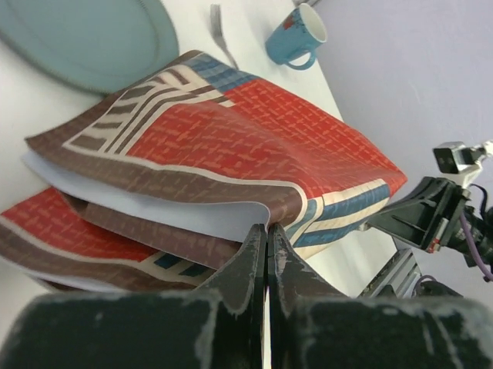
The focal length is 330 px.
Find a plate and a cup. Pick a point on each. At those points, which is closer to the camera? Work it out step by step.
Plate: pixel (79, 39), depth ≈ 36.2 cm
Cup: pixel (293, 34), depth ≈ 61.1 cm
Comparison: 36.2 < 61.1
Closer: plate
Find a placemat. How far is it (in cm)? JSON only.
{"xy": [248, 138], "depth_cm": 21.5}
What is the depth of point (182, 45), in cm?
48.9
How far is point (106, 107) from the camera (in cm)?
33.3
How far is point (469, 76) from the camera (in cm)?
72.9
